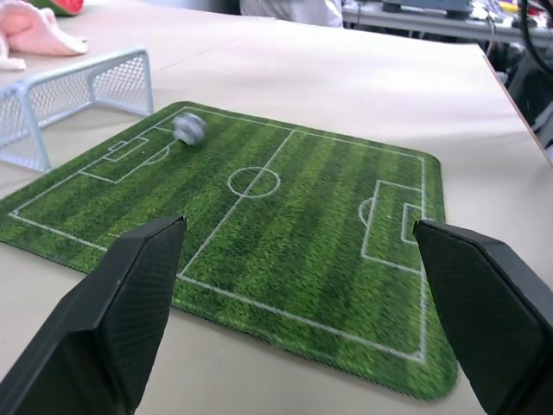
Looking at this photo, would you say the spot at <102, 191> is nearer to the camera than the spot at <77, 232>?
nope

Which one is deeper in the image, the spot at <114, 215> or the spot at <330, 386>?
spot at <114, 215>

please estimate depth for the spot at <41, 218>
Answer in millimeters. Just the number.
176

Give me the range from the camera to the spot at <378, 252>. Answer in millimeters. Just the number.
175

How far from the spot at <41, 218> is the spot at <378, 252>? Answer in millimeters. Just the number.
176

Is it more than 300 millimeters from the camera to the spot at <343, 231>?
nope

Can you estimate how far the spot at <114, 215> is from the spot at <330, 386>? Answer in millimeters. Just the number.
137

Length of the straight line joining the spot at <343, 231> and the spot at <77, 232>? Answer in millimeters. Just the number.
138

